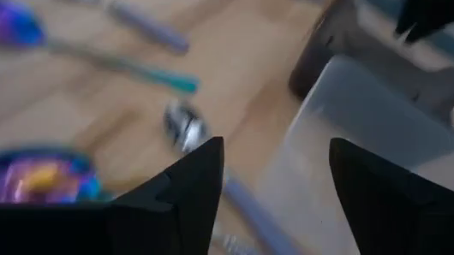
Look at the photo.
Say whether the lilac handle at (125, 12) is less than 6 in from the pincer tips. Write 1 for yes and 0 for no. 0
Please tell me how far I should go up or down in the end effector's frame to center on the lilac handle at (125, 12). up by 1.8 in
